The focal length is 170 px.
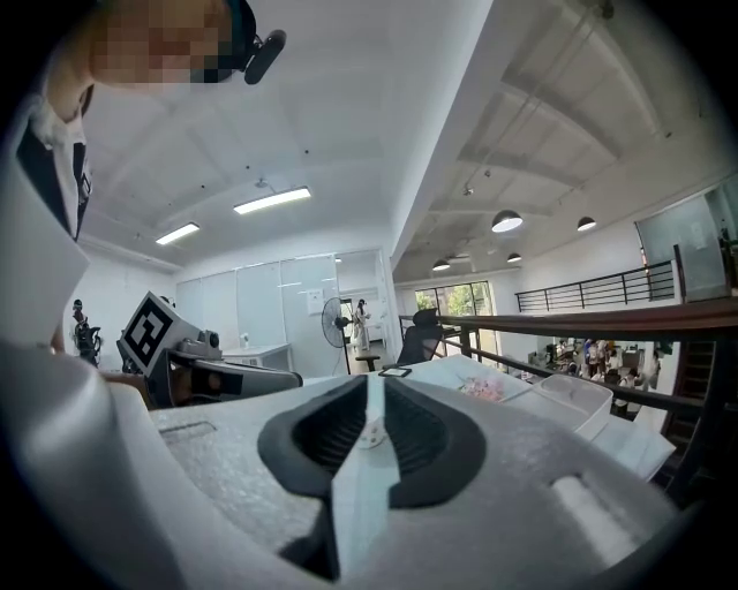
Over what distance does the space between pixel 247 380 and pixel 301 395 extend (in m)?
0.097

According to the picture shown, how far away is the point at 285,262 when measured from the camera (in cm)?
334.4

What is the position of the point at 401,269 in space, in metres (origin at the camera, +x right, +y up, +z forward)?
(0.899, 0.686, 5.606)

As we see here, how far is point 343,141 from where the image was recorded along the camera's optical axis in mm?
2165

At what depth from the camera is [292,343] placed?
3081mm

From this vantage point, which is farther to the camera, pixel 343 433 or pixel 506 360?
pixel 506 360

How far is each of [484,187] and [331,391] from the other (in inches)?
189.50

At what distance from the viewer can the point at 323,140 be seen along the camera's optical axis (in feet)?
6.873

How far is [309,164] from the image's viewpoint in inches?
98.18

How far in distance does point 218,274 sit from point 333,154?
11.644ft

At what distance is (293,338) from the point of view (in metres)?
3.104

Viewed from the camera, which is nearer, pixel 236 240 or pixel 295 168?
pixel 295 168

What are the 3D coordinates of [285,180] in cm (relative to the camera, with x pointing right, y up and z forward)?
(-166.5, 205.2, 271.4)

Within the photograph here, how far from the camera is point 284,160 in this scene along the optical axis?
7.608 ft

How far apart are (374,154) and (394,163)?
648 millimetres

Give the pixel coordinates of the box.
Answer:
[571, 398]

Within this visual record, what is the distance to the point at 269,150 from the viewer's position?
2.045 meters

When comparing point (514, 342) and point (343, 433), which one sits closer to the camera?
point (343, 433)
